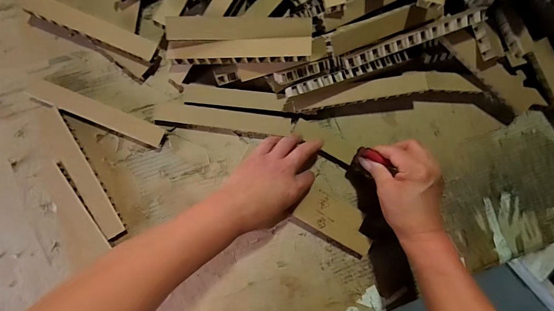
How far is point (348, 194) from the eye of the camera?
493mm

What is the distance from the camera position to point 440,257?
34.8cm

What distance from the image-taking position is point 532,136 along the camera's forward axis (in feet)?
1.748

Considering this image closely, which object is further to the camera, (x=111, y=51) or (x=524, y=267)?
(x=524, y=267)

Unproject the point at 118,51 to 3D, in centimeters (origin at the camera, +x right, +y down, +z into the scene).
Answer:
(-23.3, -15.2, 45.8)

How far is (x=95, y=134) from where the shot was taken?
457 mm

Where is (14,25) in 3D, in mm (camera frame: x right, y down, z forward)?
(-401, -198, 473)

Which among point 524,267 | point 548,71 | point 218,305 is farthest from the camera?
point 524,267

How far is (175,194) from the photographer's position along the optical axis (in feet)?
1.528

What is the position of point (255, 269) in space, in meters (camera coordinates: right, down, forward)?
(-0.032, 0.169, 0.464)

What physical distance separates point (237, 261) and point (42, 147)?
0.328 m

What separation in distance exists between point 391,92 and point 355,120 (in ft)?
0.221

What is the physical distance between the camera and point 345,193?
491mm

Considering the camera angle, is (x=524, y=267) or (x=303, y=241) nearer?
(x=303, y=241)

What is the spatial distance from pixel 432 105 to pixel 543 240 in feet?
0.913

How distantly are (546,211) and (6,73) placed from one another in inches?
34.16

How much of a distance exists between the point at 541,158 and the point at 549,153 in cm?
1.7

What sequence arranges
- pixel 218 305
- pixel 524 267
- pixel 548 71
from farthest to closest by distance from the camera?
pixel 524 267, pixel 548 71, pixel 218 305

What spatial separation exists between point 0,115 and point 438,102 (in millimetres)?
674

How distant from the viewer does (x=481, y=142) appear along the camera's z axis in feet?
1.731

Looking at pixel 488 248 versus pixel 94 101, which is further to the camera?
pixel 488 248

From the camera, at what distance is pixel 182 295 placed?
17.61 inches

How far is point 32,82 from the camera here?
1.498 feet
